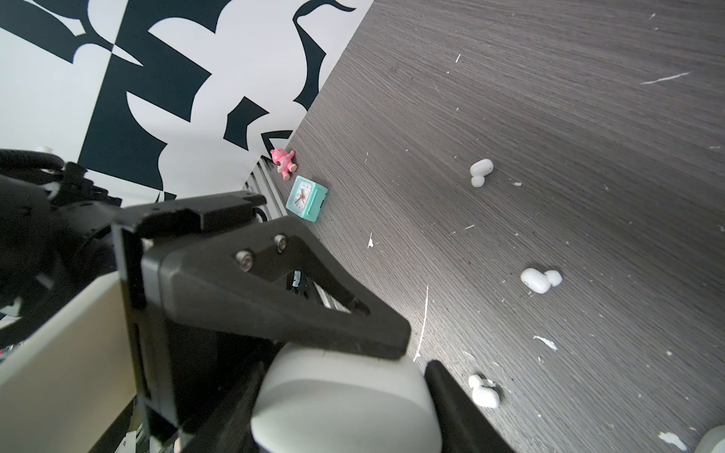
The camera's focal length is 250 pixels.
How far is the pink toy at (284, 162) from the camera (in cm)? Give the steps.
Actual span ≈ 5.9 cm
Opposite edges: (282, 149), (288, 179)
Span in the image = √((288 − 282)² + (179 − 149)²) = 31 px
Depth = focal length × actual span ÷ span in the image = 250 × 5.9 ÷ 31 = 47.6 cm
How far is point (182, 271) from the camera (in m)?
0.076
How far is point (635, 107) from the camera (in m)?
0.205
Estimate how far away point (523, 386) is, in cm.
21.4
